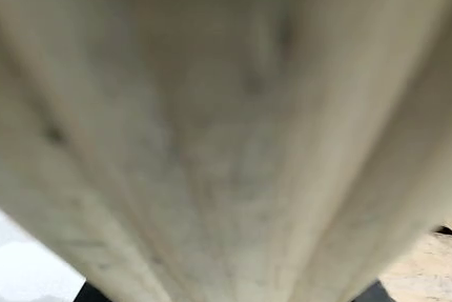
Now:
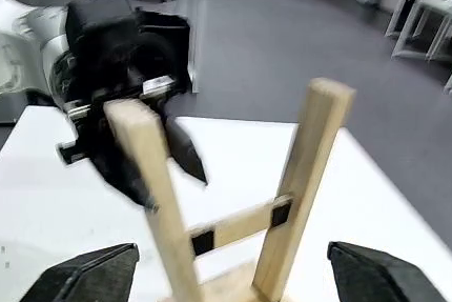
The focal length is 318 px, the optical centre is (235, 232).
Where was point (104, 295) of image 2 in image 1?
on the gripper
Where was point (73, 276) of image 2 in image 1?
on the gripper
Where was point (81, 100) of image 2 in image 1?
out of view
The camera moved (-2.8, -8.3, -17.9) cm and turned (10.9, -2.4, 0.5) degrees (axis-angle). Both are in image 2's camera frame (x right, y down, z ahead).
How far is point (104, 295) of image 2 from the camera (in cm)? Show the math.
Same point in image 1: it moves with the camera, so can't triangulate
Depth ≈ 8.1 cm
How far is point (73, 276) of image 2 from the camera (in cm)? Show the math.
Same point in image 1: it moves with the camera, so can't triangulate
Depth ≈ 7.0 cm
